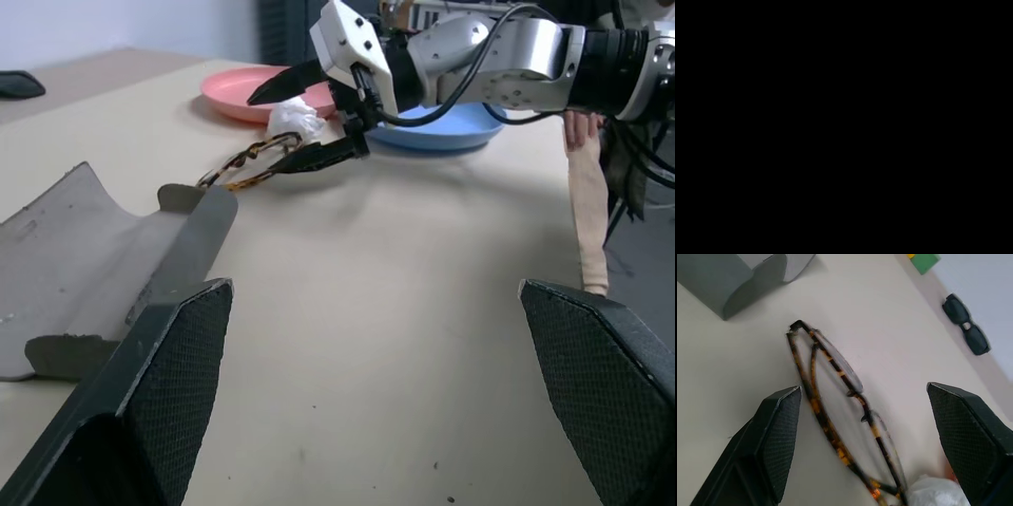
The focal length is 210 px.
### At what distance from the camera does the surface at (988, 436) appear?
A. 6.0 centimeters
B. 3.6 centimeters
A

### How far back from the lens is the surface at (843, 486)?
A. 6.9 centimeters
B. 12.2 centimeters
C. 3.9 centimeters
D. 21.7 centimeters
B

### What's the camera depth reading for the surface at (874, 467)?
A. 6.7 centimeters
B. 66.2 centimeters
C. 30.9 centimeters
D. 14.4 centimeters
D

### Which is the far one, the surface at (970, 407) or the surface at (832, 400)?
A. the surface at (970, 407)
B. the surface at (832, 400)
B

